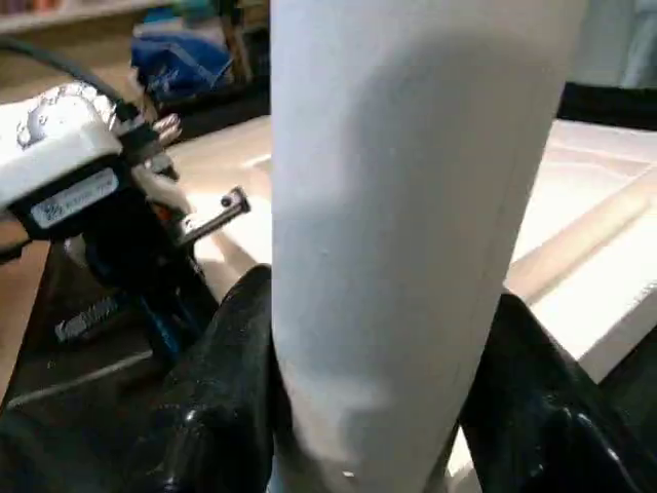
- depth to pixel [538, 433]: 6.1 cm
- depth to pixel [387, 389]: 6.8 cm
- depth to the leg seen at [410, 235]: 5.4 cm
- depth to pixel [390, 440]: 7.3 cm
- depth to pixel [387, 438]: 7.3 cm
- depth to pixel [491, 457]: 7.0 cm
